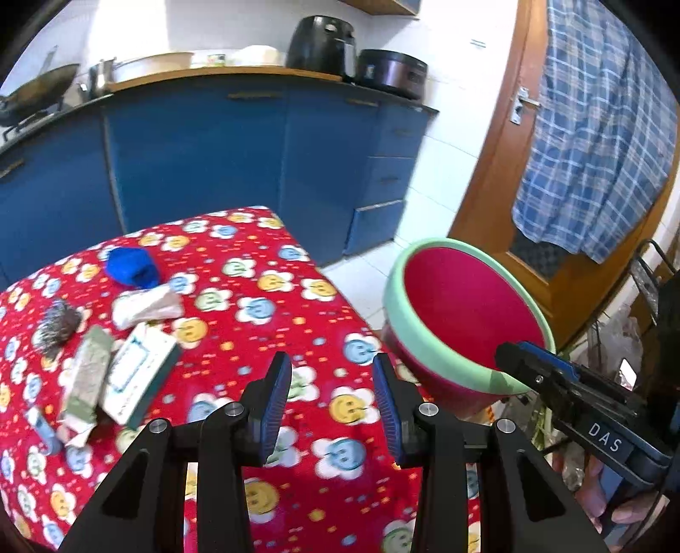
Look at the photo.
Question: Of the point at (x=319, y=138) and the point at (x=371, y=213), which is a longer way from the camera?
Answer: The point at (x=371, y=213)

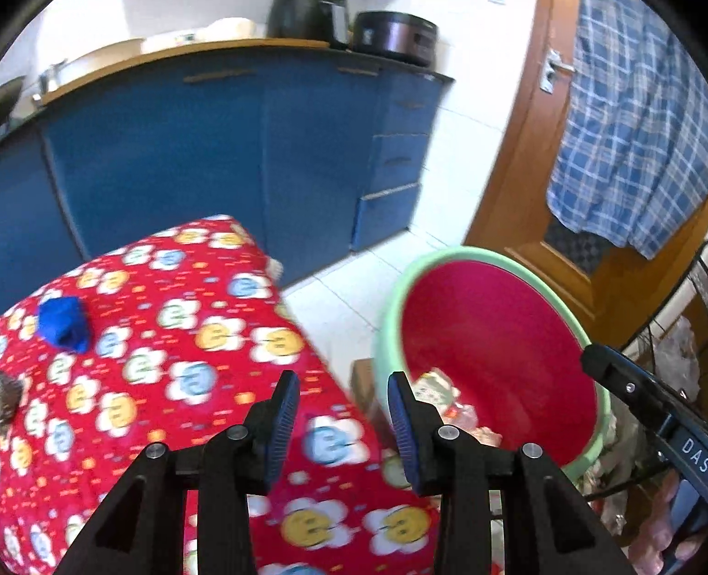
Question: Of the point at (x=320, y=335) and the point at (x=280, y=386), which is a longer way from the camera?
Answer: The point at (x=320, y=335)

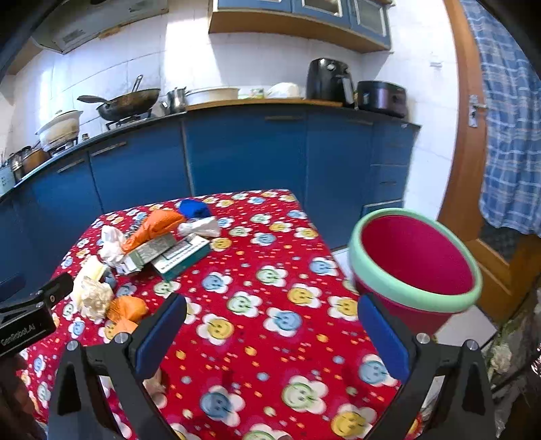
Question: Of the point at (x=213, y=310) and the point at (x=328, y=171), which is a longer way from the camera?
Answer: The point at (x=328, y=171)

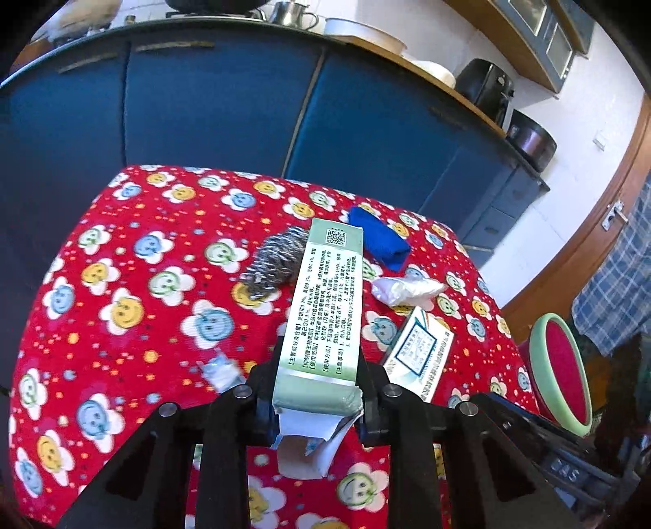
Question: Of the point at (x=253, y=250) and the point at (x=229, y=112), which is a longer way from the camera?
Answer: The point at (x=229, y=112)

